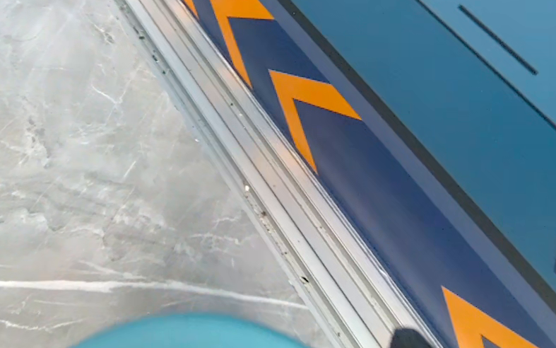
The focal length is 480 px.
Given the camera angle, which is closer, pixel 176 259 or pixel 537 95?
pixel 537 95

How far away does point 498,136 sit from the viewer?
8.35 inches

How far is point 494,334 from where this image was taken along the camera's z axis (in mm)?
291

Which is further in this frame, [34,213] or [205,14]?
[205,14]

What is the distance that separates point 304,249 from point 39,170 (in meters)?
0.176

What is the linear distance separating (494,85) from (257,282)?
0.521 ft

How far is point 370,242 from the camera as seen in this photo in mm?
352

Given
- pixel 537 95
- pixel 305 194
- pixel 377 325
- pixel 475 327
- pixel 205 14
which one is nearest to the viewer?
pixel 537 95

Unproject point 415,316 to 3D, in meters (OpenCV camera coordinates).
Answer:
(0.082, 0.081, 0.344)

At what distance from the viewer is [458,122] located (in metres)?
0.226

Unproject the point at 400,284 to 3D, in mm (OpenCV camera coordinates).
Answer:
(75, 63, 346)

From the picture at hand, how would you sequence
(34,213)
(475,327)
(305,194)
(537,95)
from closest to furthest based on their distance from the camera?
(537,95), (34,213), (475,327), (305,194)

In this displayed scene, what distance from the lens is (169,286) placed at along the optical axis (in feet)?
0.914

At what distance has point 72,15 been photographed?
33.5cm

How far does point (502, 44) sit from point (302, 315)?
0.554 ft

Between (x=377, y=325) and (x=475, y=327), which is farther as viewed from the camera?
(x=377, y=325)

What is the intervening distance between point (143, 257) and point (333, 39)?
6.31 inches

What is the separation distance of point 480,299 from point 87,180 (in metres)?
0.229

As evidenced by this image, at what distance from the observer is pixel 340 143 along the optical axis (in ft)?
1.045

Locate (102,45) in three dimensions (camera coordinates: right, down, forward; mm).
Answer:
(-131, -89, 329)

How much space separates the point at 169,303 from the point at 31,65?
18.4 cm

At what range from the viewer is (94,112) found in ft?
1.015

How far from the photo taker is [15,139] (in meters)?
0.293
